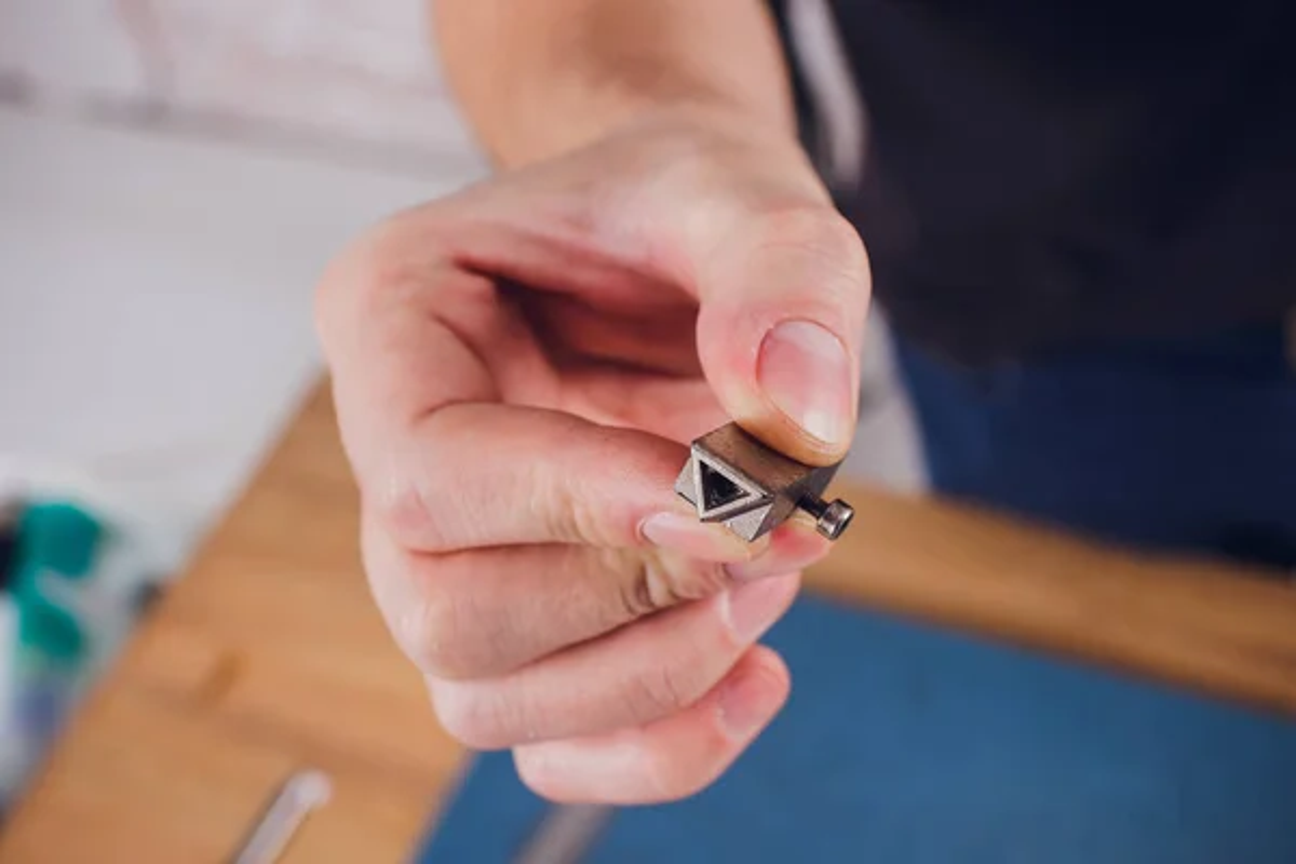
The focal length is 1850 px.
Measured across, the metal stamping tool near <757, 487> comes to 1.2 cm.
